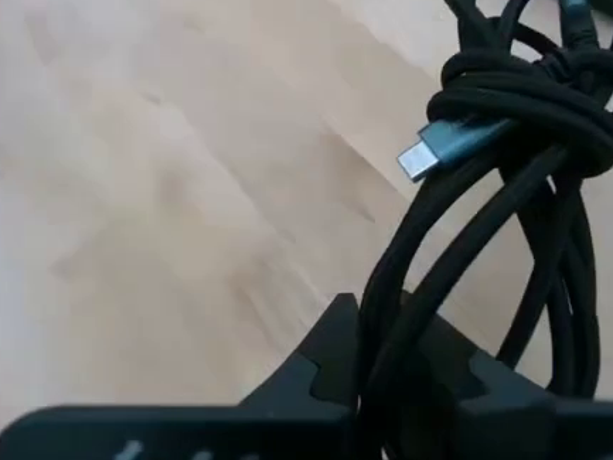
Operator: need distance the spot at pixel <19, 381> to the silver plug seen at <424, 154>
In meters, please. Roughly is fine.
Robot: 0.18
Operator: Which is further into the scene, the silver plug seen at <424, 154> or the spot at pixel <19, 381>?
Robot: spot at pixel <19, 381>
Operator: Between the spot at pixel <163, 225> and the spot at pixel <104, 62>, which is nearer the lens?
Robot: spot at pixel <163, 225>
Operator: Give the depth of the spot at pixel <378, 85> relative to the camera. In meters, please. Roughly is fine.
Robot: 0.19
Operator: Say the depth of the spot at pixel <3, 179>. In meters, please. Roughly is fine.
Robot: 0.23
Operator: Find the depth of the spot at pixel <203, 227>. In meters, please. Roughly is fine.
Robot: 0.19
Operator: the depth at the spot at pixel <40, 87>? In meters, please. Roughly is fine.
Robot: 0.25
